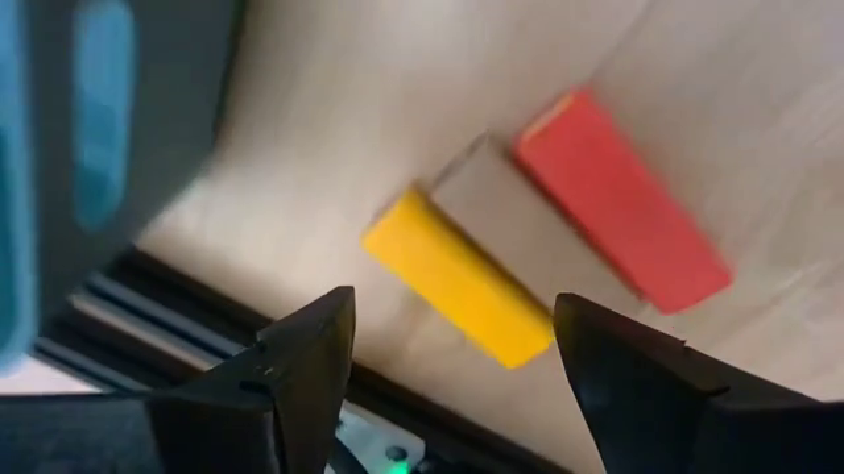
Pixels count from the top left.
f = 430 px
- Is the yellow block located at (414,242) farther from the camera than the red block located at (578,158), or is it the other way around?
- The yellow block is farther.
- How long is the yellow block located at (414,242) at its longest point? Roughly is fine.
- 0.07 meters end to end.
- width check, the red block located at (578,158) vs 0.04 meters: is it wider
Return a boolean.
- false
